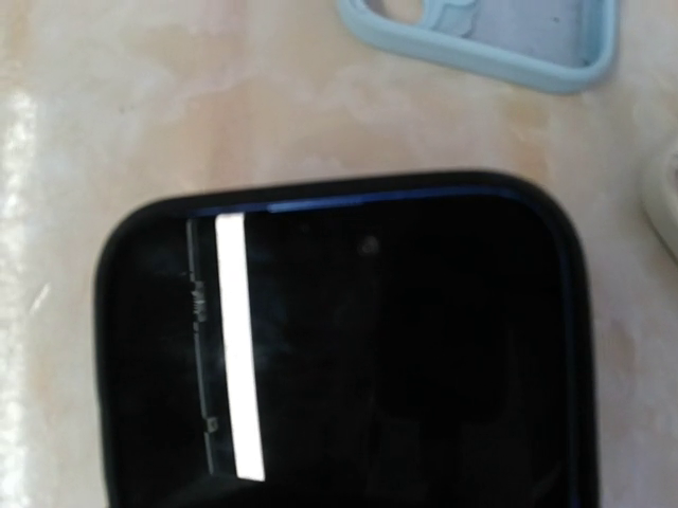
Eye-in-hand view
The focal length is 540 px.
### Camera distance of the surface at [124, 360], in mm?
79 millimetres

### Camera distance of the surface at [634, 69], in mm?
141 millimetres

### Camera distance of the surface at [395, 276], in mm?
76 millimetres

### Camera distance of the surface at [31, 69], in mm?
131 millimetres

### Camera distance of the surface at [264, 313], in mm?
78 millimetres

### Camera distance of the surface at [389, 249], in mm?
76 millimetres

